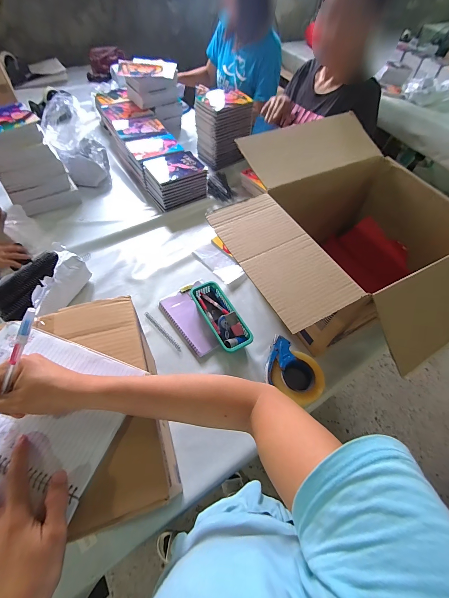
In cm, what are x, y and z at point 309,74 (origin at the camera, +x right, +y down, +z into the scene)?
(32.1, -84.2, 105.5)

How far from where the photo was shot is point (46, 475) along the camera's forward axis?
27.4cm

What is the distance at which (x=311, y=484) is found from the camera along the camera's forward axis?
182mm

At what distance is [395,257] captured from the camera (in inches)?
32.83

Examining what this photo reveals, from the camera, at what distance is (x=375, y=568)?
0.445 feet

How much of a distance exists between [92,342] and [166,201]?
0.823m

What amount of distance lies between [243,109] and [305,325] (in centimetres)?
119.2

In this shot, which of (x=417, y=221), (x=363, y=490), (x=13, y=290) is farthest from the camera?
(x=417, y=221)

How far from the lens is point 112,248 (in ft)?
3.199

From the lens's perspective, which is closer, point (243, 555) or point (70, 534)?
point (243, 555)

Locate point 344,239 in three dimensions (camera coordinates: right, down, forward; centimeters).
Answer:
(43.0, -20.6, 95.5)

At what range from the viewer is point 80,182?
1.172 m

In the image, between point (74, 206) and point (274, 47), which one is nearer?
point (74, 206)

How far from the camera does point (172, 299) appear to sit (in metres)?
0.808

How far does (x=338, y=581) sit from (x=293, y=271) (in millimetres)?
433

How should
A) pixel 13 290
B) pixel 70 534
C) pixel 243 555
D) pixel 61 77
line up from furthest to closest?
pixel 61 77
pixel 13 290
pixel 70 534
pixel 243 555

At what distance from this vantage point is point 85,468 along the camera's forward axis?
28.3 cm

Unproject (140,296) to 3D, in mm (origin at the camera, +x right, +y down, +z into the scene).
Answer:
(-271, -3, 835)

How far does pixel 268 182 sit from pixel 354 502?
0.657 m

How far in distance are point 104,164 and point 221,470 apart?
1271mm

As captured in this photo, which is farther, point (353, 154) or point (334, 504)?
point (353, 154)

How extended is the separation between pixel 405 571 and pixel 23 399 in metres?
0.334

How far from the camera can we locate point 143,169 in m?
1.119
